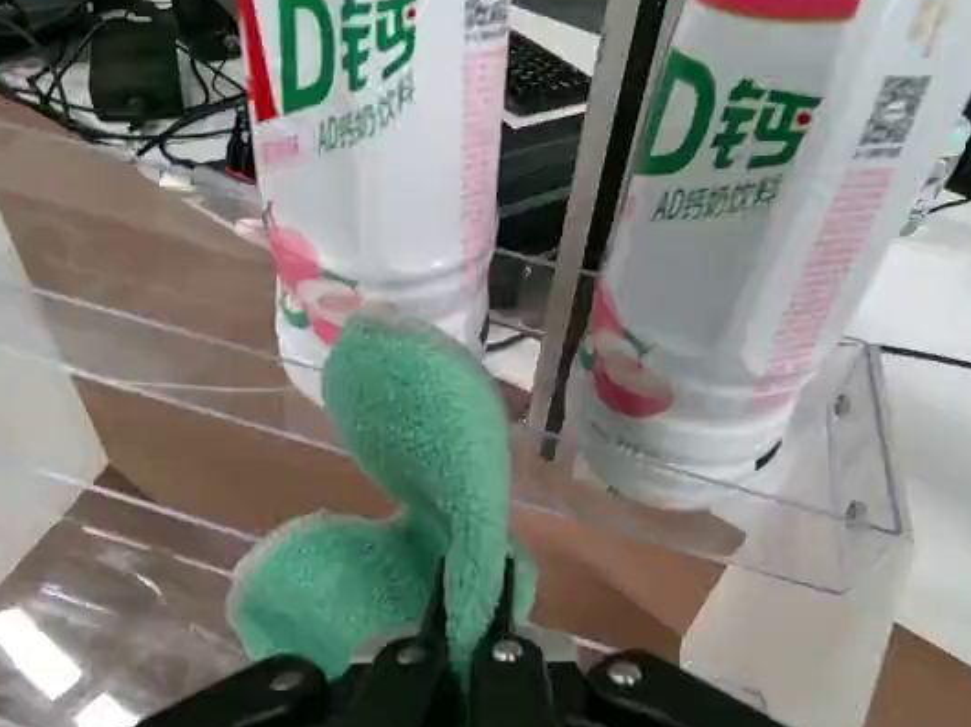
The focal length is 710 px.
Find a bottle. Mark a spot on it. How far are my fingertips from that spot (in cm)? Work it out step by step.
Where the fingertips would meet: pixel (482, 590), depth ≈ 15.6 cm
Bottle: pixel (838, 26), depth ≈ 11.7 cm
Ahead = object depth - fingertip depth = 11.7 - 15.6 = -3.9 cm
Right of the fingertips ≈ 6.1 cm
Down from the fingertips ≈ -10.7 cm
Straight-line distance = sqrt(ahead^2 + right^2 + down^2) = sqrt((-3.9)^2 + 6.1^2 + (-10.7)^2) = 12.9 cm
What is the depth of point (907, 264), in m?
0.685
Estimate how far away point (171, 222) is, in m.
0.266
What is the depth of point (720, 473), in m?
0.192
